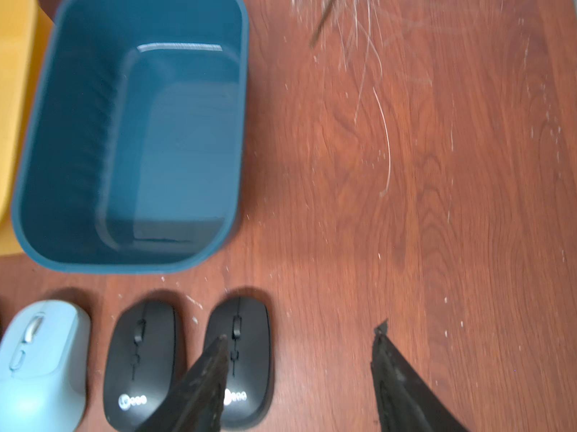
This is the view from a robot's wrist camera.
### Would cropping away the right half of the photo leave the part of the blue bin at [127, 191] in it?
Yes.

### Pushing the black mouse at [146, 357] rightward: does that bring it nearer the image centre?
Yes.

